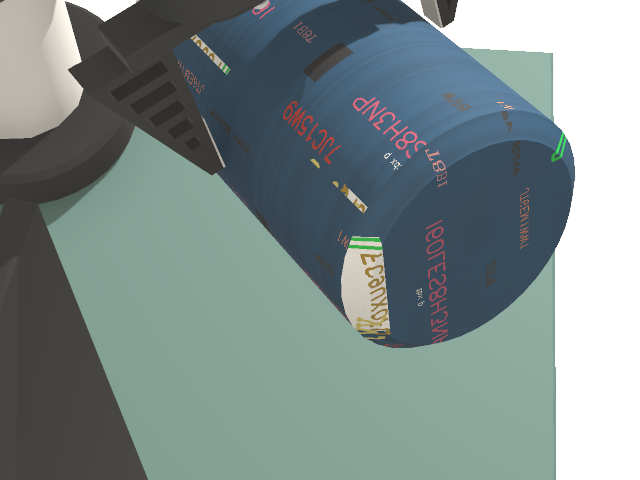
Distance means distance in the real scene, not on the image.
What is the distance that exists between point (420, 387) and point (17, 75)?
291 millimetres

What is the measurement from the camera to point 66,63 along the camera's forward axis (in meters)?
0.794

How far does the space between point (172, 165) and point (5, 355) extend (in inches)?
20.89

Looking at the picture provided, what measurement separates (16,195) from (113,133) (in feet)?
0.230

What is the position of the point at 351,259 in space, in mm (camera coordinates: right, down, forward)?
(9, 5, 373)

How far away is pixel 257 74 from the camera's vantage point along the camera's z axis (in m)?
0.408

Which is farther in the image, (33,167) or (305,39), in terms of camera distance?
(33,167)

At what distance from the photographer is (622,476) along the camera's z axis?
1.695 meters

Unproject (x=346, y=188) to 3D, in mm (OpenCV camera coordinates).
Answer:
(7, -14, 373)

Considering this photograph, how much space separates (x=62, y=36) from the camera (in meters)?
0.777

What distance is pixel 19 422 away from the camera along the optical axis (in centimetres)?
35.0

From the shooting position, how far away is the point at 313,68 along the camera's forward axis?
0.397 metres

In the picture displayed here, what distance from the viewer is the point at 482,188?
0.378m

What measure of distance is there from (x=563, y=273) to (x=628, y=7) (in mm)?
459

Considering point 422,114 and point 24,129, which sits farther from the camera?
point 24,129

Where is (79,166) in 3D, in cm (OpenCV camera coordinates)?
(-14.6, -4.5, 82.0)

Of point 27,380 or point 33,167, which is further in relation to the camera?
point 33,167

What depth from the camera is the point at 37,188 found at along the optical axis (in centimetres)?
82.0

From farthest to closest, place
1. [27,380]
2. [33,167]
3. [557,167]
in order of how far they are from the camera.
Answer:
[33,167], [557,167], [27,380]

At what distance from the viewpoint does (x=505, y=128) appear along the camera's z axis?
0.373 m

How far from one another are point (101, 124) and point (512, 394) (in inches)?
11.63

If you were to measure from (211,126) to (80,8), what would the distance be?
0.470 m

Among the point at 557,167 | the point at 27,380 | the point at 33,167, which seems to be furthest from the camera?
the point at 33,167
